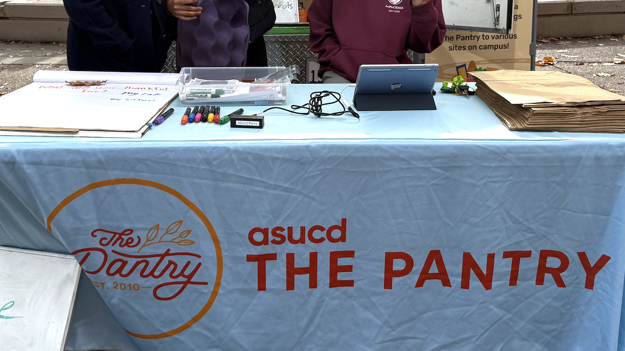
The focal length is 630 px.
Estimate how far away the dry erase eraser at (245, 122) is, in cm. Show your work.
Edge pixels: (230, 120), (264, 121)
Physical span across the line of sight ~ 11.9 cm
Span in the image = sqrt((264 - 230)**2 + (121 - 120)**2) = 34 px
Distance = focal length * physical span / span in the image = 630 * 11.9 / 34 = 220.5 cm
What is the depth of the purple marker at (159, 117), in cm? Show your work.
Edge pixels: (149, 126), (173, 108)
Physical span across the line of sight ~ 10.6 cm
Span in the image = sqrt((173 - 149)**2 + (126 - 108)**2) = 30 px
Distance = focal length * physical span / span in the image = 630 * 10.6 / 30 = 222.6 cm
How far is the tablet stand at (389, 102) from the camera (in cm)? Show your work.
Edge pixels: (353, 102), (434, 101)
Physical span across the line of sight ~ 31.3 cm
Span in the image = sqrt((434 - 353)**2 + (102 - 101)**2) = 81 px
Distance = focal length * physical span / span in the image = 630 * 31.3 / 81 = 243.4 cm
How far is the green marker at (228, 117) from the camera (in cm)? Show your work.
Edge pixels: (218, 123), (243, 109)
Physical span across the line of sight ~ 10.2 cm
Span in the image = sqrt((243 - 218)**2 + (123 - 109)**2) = 29 px
Distance = focal length * physical span / span in the image = 630 * 10.2 / 29 = 221.6 cm
